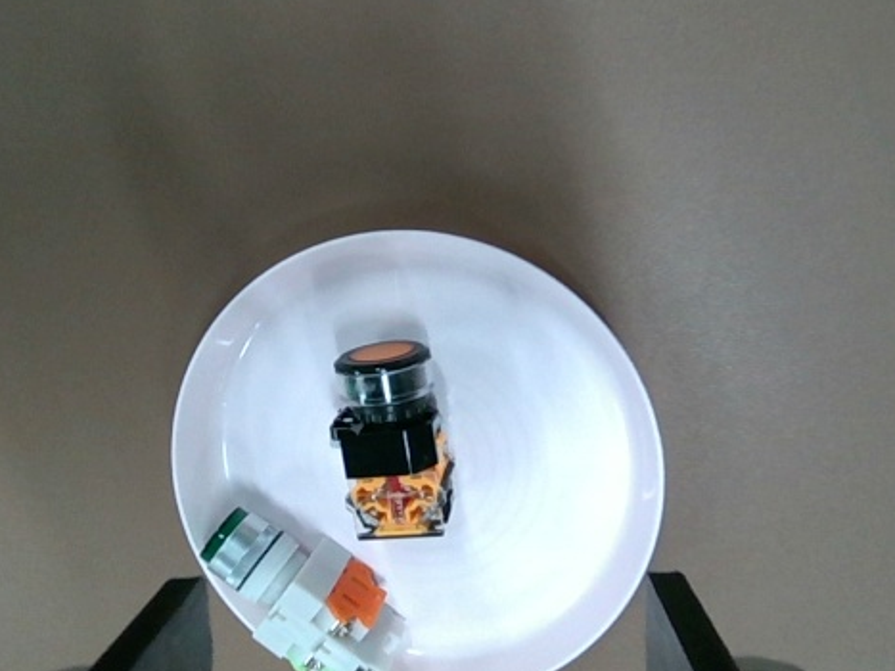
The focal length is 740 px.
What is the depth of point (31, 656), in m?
0.33
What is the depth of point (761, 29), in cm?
25.0
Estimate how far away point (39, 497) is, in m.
0.31
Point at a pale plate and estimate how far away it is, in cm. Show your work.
Pixel: (541, 558)
Opposite edges: (234, 300), (616, 617)
Span in the image = √((616 − 234)² + (617 − 300)²) = 496 px
Actual span ≈ 18.5 cm
Distance = focal length × actual span ÷ span in the image = 740 × 18.5 ÷ 496 = 27.6 cm
